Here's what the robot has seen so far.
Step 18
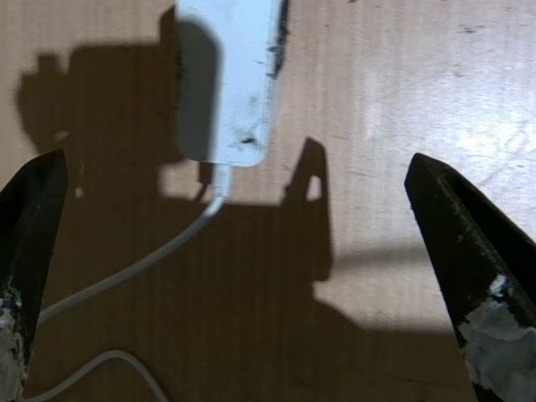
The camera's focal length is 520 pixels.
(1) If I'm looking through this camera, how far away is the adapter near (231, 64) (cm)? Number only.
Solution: 15.5
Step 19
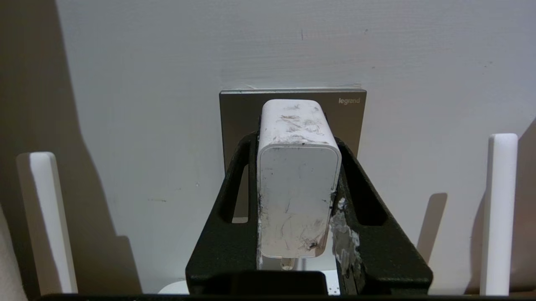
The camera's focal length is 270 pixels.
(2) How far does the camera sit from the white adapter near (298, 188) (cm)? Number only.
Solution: 10.2
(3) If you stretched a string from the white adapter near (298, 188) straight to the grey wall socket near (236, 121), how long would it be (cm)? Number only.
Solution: 8.2
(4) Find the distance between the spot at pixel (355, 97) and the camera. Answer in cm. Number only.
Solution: 16.7
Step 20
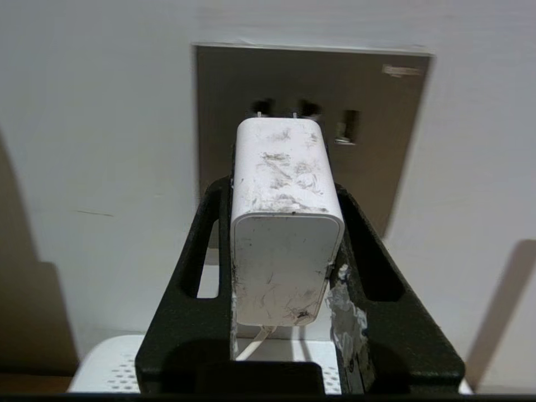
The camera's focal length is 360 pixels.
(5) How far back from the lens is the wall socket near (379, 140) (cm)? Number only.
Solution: 15.3
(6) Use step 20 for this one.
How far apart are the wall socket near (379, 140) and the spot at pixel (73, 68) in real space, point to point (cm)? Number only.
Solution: 13.3
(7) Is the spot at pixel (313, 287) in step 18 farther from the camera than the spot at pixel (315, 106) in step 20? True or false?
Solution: True
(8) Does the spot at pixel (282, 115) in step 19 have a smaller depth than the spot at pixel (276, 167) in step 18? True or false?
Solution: True
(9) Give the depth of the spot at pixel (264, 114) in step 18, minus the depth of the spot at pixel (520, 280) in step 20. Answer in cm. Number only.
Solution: -3.4
